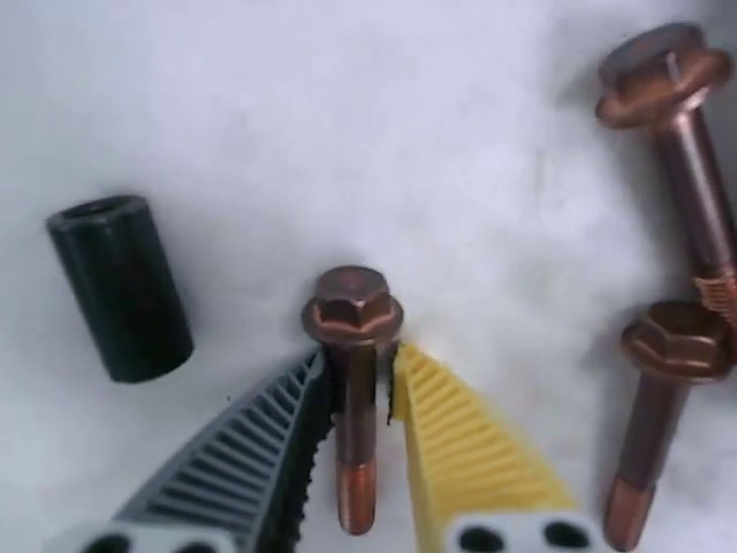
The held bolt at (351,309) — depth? 0.104 m
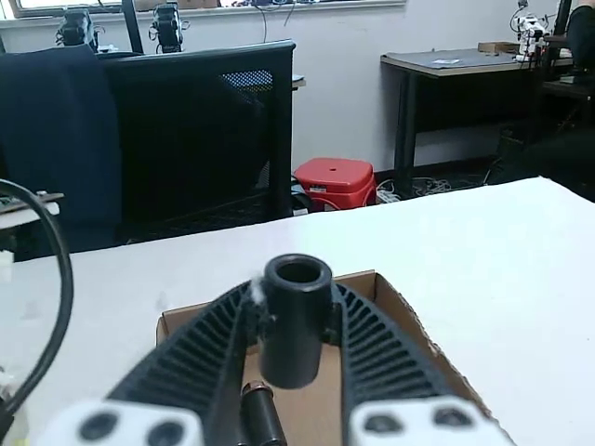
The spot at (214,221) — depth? 0.714 m
